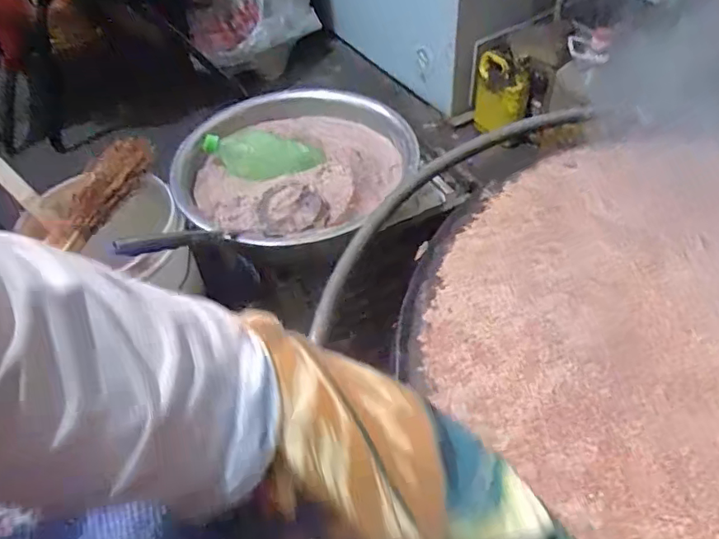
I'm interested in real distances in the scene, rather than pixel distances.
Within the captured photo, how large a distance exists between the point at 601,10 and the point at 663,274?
1028 millimetres

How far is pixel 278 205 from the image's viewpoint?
93.3 centimetres

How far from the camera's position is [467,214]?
594 mm

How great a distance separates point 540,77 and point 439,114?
35.6 cm

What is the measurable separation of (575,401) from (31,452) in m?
0.389

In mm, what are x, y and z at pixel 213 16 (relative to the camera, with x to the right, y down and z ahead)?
(-417, -722, 1594)

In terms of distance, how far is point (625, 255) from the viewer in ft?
1.766

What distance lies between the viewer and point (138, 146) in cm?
92.0

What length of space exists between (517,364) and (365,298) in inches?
24.51

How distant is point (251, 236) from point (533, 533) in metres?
0.644

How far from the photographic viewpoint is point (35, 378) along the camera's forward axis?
191mm

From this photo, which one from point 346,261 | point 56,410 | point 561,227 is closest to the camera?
point 56,410

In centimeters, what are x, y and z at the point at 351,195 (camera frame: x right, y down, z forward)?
(-1.4, -13.0, 98.5)

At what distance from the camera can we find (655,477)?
411 millimetres

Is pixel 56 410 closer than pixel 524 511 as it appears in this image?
Yes

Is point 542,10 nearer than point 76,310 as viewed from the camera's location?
No

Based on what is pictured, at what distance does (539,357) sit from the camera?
481mm

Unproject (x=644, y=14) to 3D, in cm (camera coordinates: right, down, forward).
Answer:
(64.2, -57.5, 126.1)

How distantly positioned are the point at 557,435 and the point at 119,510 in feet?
1.190

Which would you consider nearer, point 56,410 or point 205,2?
point 56,410

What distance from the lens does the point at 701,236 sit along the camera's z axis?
1.772 ft

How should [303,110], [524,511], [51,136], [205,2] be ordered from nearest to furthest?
[524,511]
[303,110]
[205,2]
[51,136]

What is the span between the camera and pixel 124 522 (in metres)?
0.467
